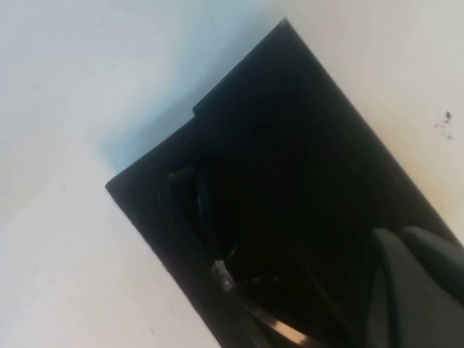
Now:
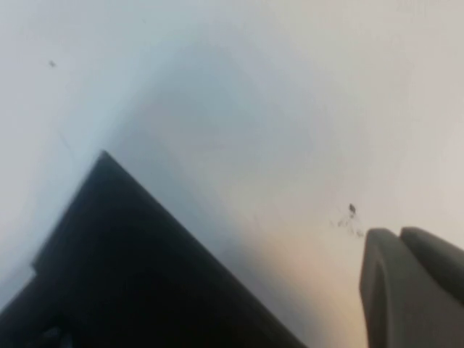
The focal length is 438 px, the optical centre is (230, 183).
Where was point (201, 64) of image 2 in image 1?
out of view
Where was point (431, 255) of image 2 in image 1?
on the gripper
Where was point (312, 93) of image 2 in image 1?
[433, 9]
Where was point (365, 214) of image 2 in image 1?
[457, 121]
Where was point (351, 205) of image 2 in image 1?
[448, 112]
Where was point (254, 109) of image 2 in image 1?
[378, 14]
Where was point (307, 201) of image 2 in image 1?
[409, 103]
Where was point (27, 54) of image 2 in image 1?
out of view
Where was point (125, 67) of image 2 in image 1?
out of view
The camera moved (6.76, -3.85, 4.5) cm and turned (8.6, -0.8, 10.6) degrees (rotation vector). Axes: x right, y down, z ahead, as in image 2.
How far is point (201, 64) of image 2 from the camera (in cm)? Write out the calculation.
Same point in image 1: out of view, so can't triangulate
Estimated depth ≈ 26.2 cm
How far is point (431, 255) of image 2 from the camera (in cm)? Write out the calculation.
Same point in image 1: it moves with the camera, so can't triangulate
Estimated depth ≈ 9.8 cm
